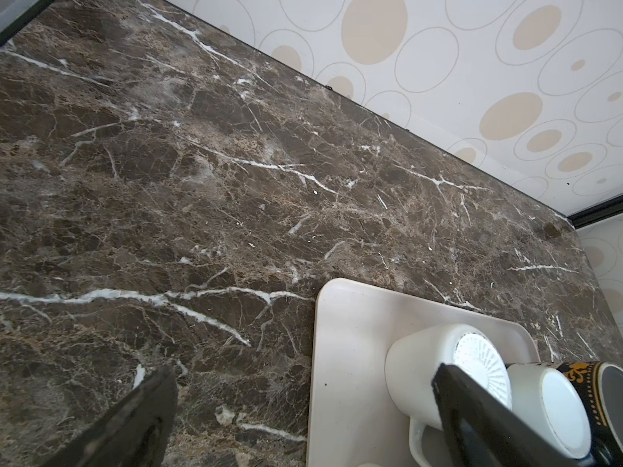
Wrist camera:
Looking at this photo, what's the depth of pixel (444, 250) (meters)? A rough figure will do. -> 0.44m
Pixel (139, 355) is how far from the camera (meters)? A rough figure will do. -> 0.21m
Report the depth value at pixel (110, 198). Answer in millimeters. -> 250mm
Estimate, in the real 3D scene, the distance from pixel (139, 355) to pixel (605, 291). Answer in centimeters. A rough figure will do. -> 100cm
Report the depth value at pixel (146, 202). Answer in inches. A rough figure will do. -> 10in
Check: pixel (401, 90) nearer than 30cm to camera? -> No
